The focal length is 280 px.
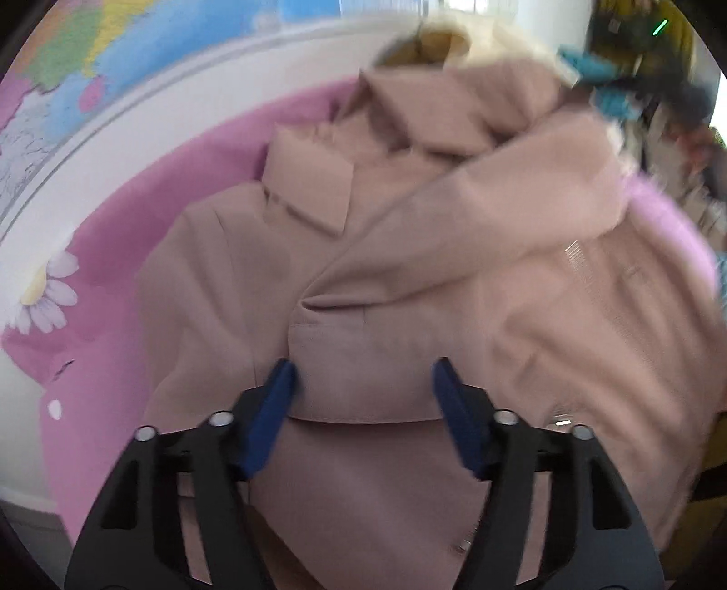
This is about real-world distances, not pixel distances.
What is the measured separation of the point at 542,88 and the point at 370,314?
287mm

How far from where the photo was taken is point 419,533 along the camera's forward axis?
104 millimetres

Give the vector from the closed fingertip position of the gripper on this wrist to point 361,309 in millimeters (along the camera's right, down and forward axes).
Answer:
(-1, -28, 9)

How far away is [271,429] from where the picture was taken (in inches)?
3.29

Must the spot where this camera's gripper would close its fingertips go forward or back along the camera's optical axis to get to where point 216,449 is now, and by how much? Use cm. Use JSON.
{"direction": "back", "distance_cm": 7.0}

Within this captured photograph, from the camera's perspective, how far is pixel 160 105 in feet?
0.538

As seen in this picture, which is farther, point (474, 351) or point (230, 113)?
point (230, 113)

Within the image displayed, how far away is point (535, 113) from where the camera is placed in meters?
0.196

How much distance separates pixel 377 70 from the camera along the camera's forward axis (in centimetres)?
28.5

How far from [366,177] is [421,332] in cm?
15.3

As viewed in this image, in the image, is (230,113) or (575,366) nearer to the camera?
(575,366)

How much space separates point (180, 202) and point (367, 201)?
0.198 metres

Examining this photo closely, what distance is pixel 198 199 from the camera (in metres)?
0.247

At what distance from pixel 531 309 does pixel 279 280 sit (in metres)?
0.155

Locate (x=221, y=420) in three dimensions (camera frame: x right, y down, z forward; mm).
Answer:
(-43, 38, 71)

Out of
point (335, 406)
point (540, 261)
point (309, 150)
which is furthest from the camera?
point (309, 150)

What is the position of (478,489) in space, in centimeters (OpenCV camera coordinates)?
(6.1, 10.4, 11.4)

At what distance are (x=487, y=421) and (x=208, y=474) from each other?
0.079 meters

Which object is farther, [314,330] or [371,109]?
[371,109]

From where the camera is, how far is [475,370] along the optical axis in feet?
0.428

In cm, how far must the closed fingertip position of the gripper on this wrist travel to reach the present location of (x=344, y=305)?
3.3

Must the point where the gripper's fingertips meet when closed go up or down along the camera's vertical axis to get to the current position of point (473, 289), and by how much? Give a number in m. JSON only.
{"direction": "up", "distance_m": 0.038}

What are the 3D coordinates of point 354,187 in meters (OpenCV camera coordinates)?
(-0.008, -0.089, 0.218)

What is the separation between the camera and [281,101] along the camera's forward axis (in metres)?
0.249

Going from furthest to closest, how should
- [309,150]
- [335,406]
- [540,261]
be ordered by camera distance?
[309,150] > [540,261] > [335,406]

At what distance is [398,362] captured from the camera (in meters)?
0.129

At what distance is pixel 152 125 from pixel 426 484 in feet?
1.164
